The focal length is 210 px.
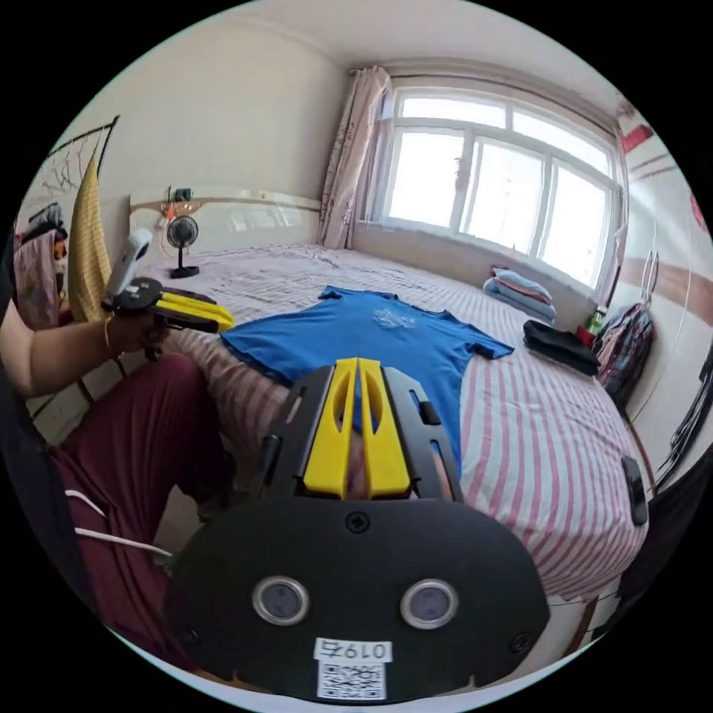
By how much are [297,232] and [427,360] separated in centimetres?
313.0

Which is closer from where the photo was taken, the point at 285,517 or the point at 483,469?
the point at 285,517

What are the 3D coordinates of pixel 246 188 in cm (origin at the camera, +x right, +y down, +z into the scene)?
(-137.3, -212.2, 180.7)

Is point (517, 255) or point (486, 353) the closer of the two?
point (486, 353)

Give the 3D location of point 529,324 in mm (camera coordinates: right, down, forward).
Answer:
(1068, -234, 1040)

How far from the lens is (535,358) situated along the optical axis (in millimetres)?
846

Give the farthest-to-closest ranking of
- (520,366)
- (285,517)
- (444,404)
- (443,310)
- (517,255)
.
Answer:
(517,255) → (443,310) → (520,366) → (444,404) → (285,517)

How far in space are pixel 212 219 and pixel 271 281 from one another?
5.149ft

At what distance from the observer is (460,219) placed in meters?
2.564

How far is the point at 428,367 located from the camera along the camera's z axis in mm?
613

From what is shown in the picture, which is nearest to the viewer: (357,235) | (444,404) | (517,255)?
(444,404)

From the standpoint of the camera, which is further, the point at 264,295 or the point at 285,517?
the point at 264,295

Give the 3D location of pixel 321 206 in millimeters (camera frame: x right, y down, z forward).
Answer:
(-622, -2571, 2872)

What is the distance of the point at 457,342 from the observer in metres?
0.804

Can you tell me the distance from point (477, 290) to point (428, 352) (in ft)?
6.819

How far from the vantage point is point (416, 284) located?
1685 millimetres

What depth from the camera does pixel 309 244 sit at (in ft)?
9.844

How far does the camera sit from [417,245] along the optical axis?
2795 millimetres

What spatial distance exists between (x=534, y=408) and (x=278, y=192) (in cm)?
343.3

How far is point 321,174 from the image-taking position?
8.512ft

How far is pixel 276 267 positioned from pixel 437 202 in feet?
9.121

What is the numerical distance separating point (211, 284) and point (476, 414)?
151.7cm

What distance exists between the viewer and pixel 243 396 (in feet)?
1.543
